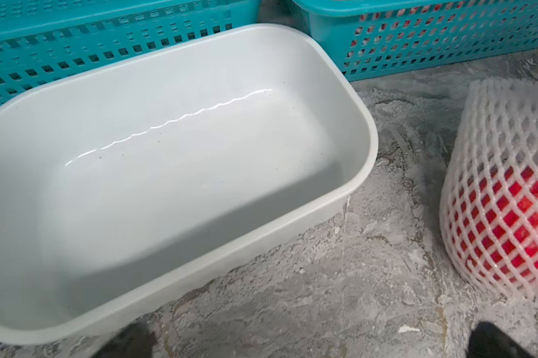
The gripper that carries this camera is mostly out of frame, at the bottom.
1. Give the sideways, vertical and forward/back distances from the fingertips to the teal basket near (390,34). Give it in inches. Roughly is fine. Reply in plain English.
3 inches right, 2 inches up and 9 inches forward in the hand's frame.
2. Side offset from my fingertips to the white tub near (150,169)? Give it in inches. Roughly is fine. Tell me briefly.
It comes to 5 inches left.
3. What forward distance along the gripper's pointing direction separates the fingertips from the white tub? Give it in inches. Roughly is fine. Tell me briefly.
Roughly 7 inches.
